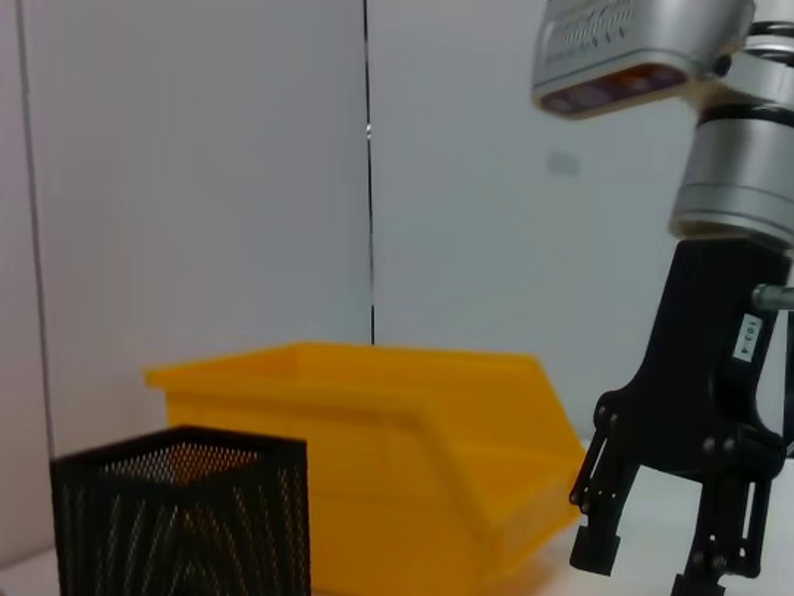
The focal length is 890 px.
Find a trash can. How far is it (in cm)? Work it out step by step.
Location: (184, 539)
Endpoints: (59, 571), (308, 563)
Apparent span = √((308 - 59)² + (571 - 563)²) = 249 px
True span ≈ 9.7 cm
Distance = focal length × true span / apparent span = 890 × 9.7 / 249 = 34.7 cm
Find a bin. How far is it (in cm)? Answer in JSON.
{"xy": [445, 454], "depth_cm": 42.5}
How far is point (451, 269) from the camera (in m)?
0.898
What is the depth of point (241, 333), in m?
0.733
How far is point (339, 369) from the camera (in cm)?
60.6
